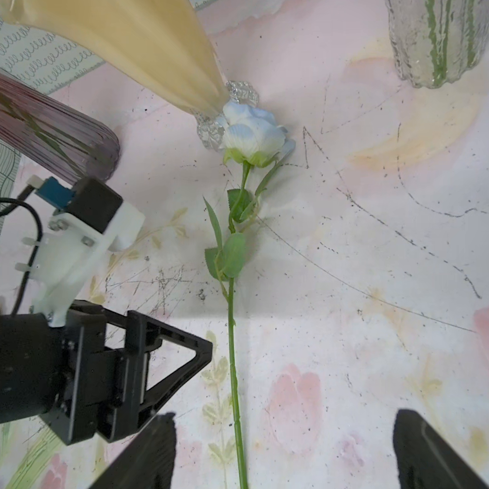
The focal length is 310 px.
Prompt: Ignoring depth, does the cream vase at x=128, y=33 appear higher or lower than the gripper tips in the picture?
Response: Higher.

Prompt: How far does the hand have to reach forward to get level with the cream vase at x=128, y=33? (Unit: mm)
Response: Approx. 237mm.

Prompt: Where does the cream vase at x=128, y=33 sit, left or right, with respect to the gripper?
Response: Left.

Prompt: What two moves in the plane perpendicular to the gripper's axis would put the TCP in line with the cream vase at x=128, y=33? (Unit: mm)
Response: Left by 127mm; up by 121mm.

